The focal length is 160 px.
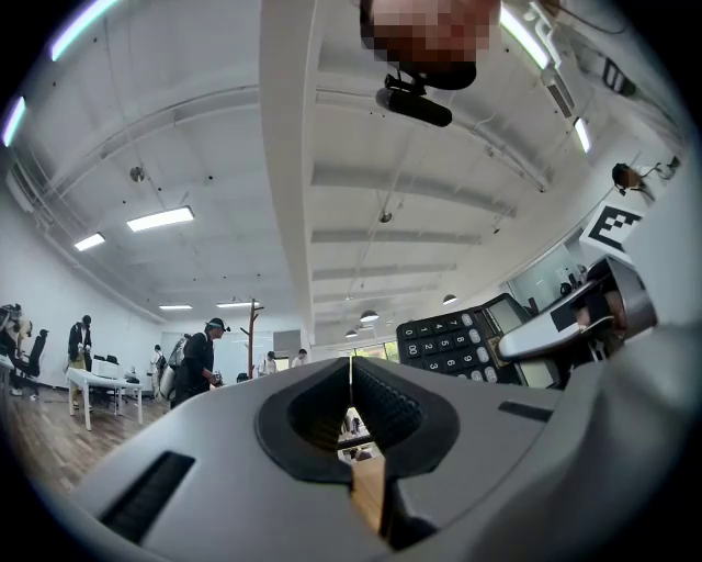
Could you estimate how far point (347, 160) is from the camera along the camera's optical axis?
2.23m

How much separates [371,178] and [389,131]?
0.81 metres

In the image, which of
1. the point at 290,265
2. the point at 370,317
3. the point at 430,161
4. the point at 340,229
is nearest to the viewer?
the point at 290,265

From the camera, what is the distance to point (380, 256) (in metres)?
4.75

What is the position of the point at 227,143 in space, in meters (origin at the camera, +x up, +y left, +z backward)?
(1.832, 1.662, -1.560)

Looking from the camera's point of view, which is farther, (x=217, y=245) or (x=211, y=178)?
(x=217, y=245)

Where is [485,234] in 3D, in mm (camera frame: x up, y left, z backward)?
(1508, -4628, -4681)

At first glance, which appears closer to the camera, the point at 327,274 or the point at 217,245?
the point at 217,245

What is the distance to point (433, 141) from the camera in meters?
2.00

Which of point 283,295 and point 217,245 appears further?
point 283,295

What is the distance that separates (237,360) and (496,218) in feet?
29.99

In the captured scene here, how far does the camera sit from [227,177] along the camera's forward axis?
1.98m

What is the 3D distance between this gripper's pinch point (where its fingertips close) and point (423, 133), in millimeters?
3053

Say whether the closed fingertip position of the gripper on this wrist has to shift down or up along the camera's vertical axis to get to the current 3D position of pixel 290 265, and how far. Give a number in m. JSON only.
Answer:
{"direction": "up", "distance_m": 0.192}

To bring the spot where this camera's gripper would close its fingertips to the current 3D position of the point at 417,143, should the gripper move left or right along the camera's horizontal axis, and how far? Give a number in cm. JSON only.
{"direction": "right", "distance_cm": 102.8}

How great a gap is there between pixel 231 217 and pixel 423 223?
4.26m

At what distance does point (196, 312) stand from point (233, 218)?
4.37m

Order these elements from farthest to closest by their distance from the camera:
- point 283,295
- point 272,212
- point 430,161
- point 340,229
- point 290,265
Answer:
point 283,295 → point 340,229 → point 272,212 → point 430,161 → point 290,265

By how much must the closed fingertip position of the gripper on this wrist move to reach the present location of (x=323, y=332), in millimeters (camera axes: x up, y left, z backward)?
(-2378, 1241, -7124)

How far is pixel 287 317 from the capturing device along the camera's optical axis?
17.670 feet

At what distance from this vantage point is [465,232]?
14.493ft

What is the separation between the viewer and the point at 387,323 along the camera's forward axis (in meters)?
7.48

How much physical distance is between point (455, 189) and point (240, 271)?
5626mm

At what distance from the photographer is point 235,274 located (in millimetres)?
4193

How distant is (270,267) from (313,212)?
6.916 feet

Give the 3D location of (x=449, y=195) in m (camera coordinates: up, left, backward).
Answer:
(1.690, -2.024, -2.909)

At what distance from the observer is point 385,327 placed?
24.302 ft
